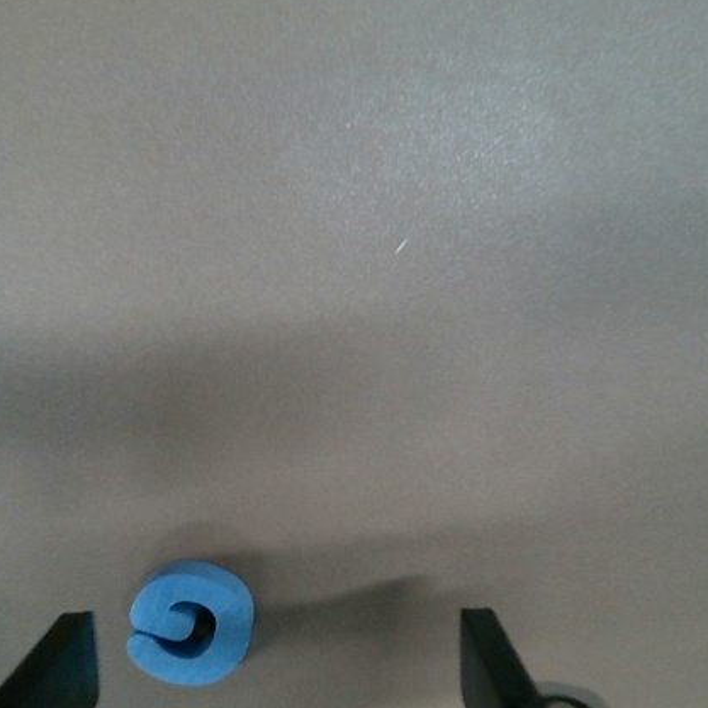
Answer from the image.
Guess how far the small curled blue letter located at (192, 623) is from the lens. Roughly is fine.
7 in
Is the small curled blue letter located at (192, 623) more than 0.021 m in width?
yes
